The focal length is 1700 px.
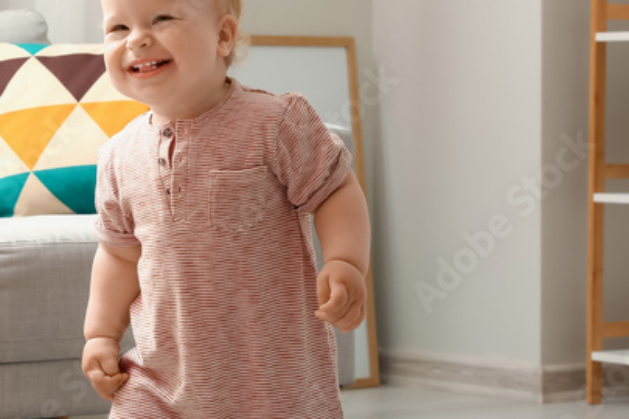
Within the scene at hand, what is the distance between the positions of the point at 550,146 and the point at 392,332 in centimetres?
66

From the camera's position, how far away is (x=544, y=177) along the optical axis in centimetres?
391

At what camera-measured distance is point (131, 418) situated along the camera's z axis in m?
1.69

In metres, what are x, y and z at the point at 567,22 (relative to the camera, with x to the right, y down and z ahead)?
(0.57, -0.42, 3.93)

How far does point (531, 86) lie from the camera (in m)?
3.89

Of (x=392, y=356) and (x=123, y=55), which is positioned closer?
(x=123, y=55)

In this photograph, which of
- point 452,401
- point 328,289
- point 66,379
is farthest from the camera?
point 452,401

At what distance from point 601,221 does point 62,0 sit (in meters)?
1.29

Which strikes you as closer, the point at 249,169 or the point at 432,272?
the point at 249,169

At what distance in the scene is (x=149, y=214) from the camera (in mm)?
1698

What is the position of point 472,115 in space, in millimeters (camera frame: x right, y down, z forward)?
(369, -221, 4040)

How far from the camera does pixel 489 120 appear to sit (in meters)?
4.00

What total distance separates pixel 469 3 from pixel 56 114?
4.64ft

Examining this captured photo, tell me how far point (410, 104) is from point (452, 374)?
667 mm

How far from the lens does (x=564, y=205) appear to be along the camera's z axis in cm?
395

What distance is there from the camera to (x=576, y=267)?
3.99 meters

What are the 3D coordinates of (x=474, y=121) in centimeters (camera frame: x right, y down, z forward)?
(37, -21, 404)

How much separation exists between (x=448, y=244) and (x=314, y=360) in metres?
2.44

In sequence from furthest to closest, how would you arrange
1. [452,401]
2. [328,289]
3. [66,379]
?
[452,401], [66,379], [328,289]

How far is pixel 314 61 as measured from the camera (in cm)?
416

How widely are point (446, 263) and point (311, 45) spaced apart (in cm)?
62

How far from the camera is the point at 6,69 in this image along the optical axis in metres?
3.01

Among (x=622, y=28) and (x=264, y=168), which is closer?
(x=264, y=168)
